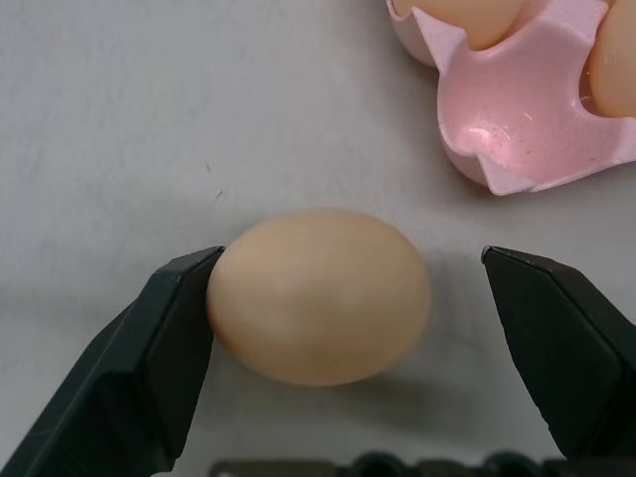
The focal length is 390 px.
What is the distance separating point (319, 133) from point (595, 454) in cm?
10.3

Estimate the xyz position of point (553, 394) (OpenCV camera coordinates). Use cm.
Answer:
(4.5, 2.9, 7.4)

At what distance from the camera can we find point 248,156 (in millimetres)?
120

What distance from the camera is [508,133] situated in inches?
4.91

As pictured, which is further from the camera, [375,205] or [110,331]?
[375,205]

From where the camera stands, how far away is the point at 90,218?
108 mm

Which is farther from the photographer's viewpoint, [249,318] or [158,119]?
[158,119]

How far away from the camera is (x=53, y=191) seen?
0.359 ft

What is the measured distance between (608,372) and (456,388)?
40 millimetres

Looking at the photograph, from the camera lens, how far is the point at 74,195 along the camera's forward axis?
110 millimetres

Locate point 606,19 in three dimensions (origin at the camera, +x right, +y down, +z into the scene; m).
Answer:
(0.084, -0.064, 0.112)

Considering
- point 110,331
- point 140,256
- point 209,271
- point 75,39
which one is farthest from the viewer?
point 75,39

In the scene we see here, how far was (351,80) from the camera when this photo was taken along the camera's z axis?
0.134 m

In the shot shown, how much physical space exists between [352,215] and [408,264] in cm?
1.7

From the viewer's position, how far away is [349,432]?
3.51 inches

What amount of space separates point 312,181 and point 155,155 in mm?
48

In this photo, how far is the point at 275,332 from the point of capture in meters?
0.075
